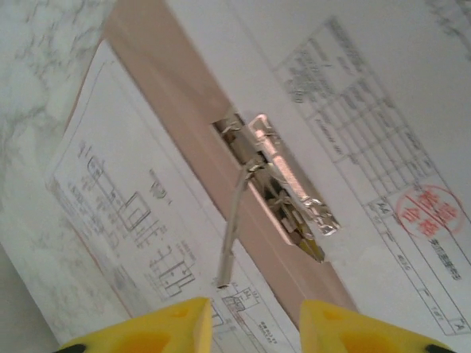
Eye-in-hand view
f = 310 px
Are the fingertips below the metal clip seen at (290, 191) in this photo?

Yes.

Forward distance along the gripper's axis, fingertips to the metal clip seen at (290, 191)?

About 8.5 cm along the axis.

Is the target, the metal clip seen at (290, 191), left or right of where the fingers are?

That's right.

